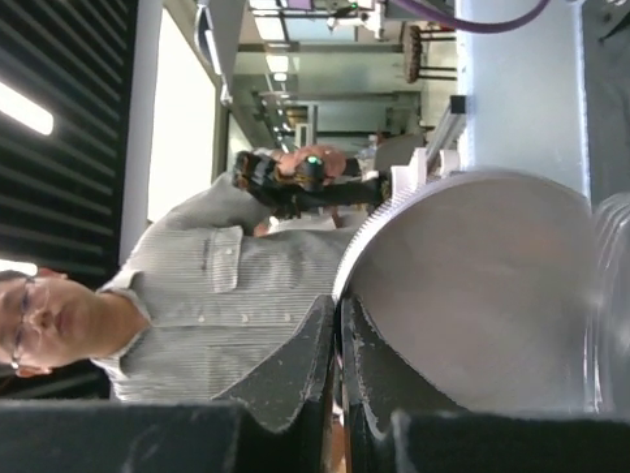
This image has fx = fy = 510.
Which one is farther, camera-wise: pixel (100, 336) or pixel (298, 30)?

pixel (298, 30)

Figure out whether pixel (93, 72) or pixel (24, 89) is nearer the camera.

pixel (24, 89)

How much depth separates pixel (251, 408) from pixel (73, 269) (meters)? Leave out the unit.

3.51

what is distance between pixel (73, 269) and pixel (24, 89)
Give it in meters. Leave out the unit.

1.19

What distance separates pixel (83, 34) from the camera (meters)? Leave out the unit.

3.59

